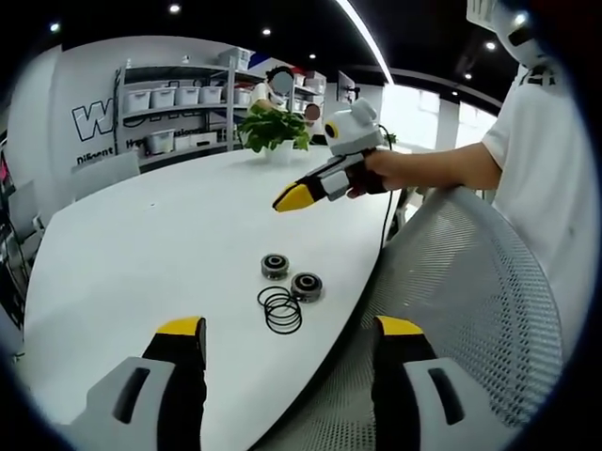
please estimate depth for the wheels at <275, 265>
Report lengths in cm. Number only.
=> 28.3
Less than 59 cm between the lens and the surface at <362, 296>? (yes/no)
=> yes
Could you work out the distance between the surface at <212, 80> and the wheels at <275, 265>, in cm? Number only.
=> 331.6
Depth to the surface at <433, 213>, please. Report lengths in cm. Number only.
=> 28.7
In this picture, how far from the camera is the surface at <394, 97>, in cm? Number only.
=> 427.5
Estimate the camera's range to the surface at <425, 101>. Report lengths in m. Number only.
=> 3.819
